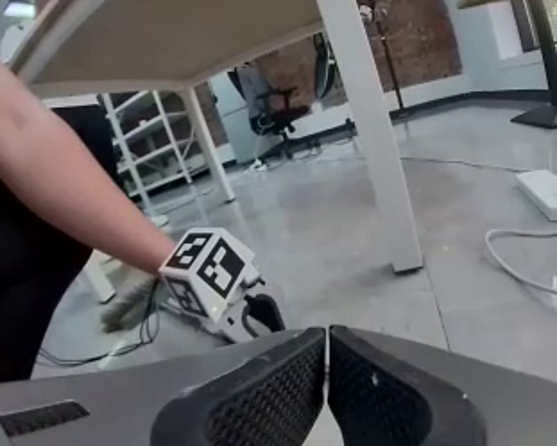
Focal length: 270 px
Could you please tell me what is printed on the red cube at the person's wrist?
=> The cube is white, with black square markers.
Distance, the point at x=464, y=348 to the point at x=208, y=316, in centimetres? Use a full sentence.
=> The direct distance between the point at x=464, y=348 and the point at x=208, y=316 works out to 28 cm.
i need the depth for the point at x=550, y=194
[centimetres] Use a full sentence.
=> Measured from the camera, the point at x=550, y=194 is 34 cm away.
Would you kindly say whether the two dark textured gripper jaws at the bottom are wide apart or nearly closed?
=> Nearly closed.
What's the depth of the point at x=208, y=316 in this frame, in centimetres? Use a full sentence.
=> The estimated depth of the point at x=208, y=316 from the camera is 30 cm.
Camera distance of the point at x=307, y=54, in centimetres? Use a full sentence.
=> In camera coordinates, the point at x=307, y=54 has a depth of 297 cm.
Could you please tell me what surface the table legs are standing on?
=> A grey floor.
